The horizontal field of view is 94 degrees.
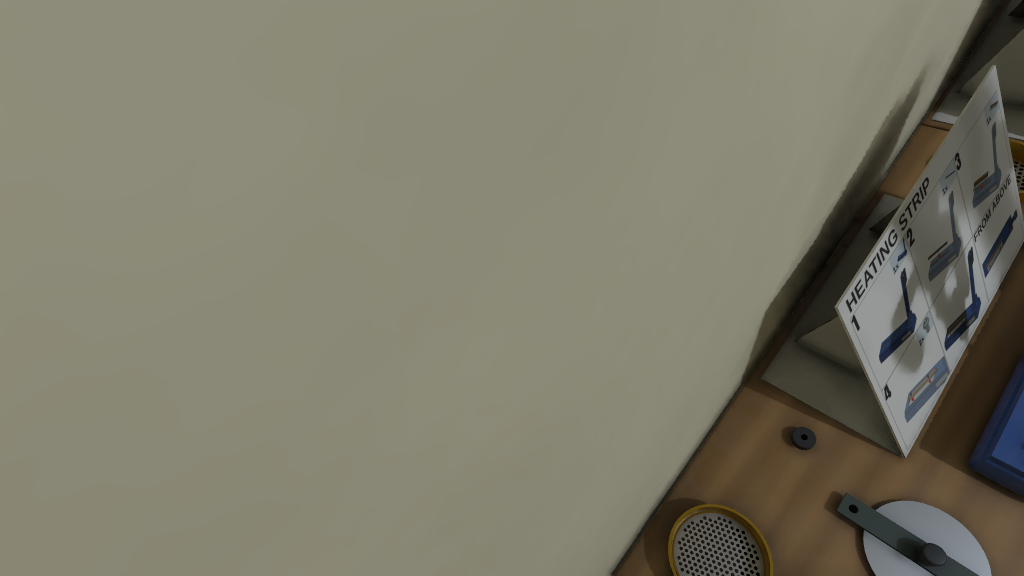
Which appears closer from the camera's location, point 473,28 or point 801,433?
point 473,28

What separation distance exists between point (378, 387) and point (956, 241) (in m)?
0.792

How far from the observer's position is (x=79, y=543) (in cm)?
8.6

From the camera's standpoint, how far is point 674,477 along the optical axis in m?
0.693

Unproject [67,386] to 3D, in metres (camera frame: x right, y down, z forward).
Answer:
(-0.067, 0.015, 0.073)

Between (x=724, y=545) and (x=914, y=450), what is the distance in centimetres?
28.2

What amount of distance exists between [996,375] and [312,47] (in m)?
0.923

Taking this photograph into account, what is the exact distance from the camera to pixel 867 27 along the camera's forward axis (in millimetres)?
316

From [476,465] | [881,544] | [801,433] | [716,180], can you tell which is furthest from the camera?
[801,433]

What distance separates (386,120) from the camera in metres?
0.091

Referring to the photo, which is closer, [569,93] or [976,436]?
[569,93]

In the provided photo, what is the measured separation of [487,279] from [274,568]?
9.6 cm

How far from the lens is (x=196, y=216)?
7.5 cm

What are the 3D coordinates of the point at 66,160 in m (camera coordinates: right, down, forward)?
(-0.056, -0.016, 0.061)

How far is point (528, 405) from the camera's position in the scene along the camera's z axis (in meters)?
0.200

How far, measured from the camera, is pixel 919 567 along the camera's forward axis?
575mm

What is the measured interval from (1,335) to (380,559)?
0.139 meters

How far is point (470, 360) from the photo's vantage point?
15.2 centimetres

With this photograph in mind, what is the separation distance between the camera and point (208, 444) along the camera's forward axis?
0.313ft

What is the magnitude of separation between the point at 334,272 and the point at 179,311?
27 mm

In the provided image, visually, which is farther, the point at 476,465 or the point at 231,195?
the point at 476,465

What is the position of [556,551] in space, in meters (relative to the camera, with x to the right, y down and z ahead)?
(0.033, 0.198, 0.363)

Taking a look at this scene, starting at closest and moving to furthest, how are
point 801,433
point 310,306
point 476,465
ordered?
point 310,306
point 476,465
point 801,433
